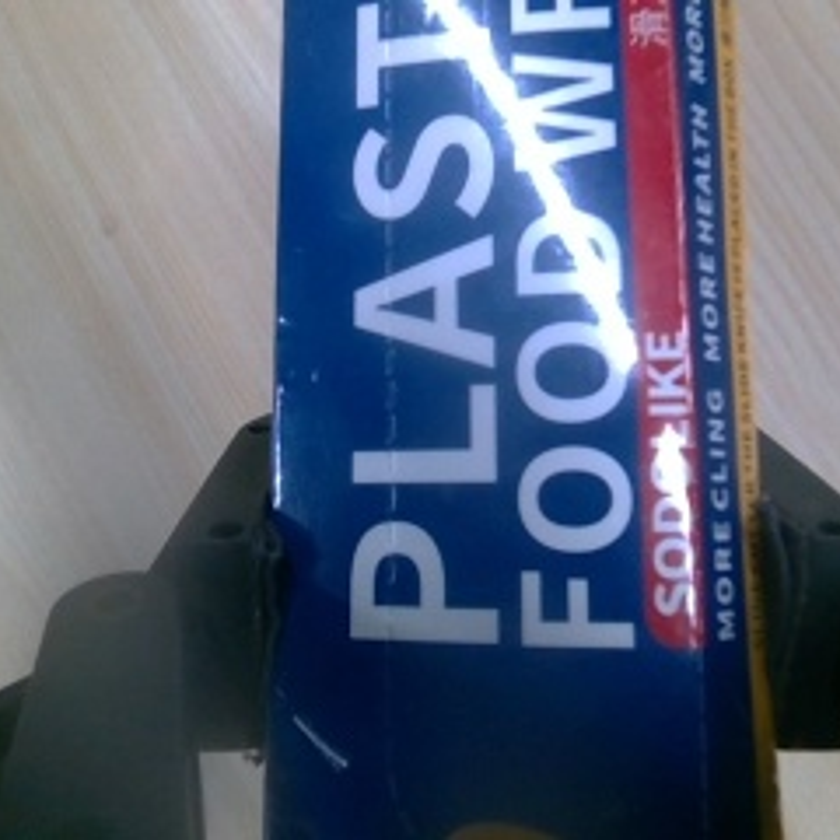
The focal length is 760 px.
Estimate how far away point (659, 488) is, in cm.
7.0
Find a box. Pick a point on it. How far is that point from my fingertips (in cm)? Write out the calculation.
Where the fingertips would meet: at (481, 478), depth ≈ 11.2 cm
Box: at (519, 677), depth ≈ 7.0 cm
Forward = object depth − fingertip depth = 7.0 − 11.2 = -4.2 cm
Right of the fingertips ≈ 0.0 cm
Down from the fingertips ≈ 1.5 cm
Distance = √(forward² + right² + down²) = √((-4.2)² + 0.0² + 1.5²) = 4.5 cm
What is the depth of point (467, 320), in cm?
7.4
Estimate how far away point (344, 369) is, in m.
0.07
